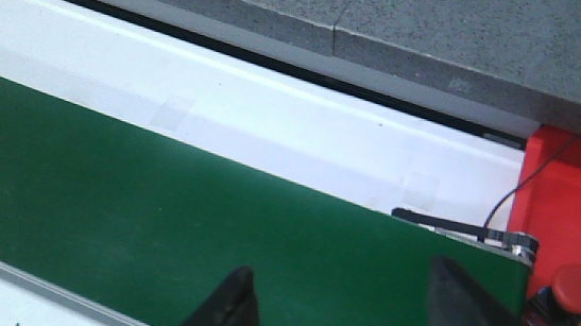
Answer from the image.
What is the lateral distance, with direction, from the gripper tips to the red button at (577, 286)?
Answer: Right 16.7 cm
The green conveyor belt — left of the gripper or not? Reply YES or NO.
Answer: YES
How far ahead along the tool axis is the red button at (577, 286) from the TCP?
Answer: 22.5 cm
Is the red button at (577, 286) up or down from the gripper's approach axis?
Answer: Down
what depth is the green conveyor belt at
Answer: 41.4 cm
